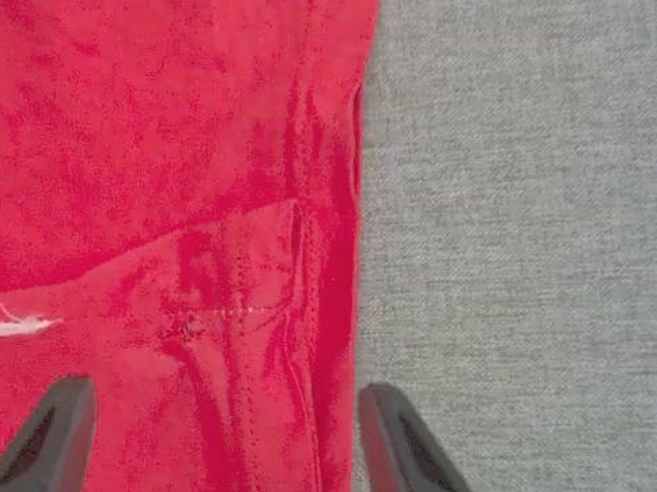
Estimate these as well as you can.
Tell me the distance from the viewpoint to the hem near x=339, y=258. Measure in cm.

15.7

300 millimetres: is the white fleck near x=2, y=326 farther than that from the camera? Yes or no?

No

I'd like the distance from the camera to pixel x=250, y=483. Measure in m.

0.142

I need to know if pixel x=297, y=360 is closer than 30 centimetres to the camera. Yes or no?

Yes

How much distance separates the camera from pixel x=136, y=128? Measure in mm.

174

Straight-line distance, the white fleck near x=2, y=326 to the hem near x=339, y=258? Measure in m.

0.086

